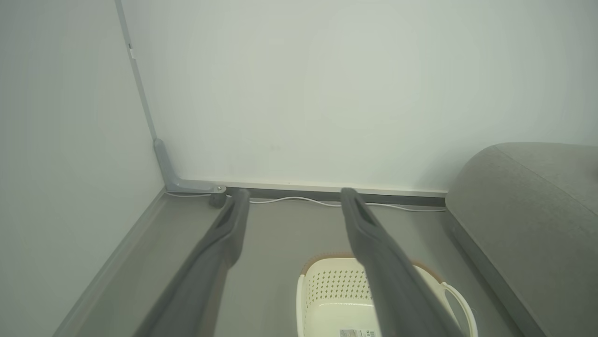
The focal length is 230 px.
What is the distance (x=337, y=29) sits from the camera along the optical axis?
1.959 feet

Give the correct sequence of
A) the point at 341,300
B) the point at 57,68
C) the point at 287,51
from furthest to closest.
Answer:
1. the point at 287,51
2. the point at 341,300
3. the point at 57,68

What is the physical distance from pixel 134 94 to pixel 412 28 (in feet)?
2.50

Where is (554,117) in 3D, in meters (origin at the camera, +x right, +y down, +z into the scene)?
(0.838, -0.170, 0.705)

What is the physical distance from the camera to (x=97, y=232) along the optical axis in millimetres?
510

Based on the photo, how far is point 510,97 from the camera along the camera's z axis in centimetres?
67.8

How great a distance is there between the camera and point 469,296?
1.904ft

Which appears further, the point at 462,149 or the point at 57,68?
the point at 462,149

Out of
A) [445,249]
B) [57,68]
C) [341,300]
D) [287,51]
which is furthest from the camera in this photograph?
[445,249]

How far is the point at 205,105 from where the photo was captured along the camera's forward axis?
27.80 inches

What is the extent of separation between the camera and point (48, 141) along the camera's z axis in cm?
39.3

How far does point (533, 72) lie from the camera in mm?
636

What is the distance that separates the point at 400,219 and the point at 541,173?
43.0 centimetres

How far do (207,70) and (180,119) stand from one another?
7.39 inches

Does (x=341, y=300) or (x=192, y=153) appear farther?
(x=192, y=153)

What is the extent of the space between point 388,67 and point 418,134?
245mm

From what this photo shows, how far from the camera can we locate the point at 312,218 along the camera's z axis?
809mm

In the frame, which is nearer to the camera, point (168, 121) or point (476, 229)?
point (476, 229)

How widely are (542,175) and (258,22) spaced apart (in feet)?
2.46

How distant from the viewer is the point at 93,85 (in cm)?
48.9

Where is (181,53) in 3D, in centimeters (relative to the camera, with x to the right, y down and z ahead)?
(-32.1, -31.4, 62.7)

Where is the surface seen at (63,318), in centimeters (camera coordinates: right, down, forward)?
(-47.5, 30.3, 41.5)

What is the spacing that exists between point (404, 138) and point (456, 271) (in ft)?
1.43
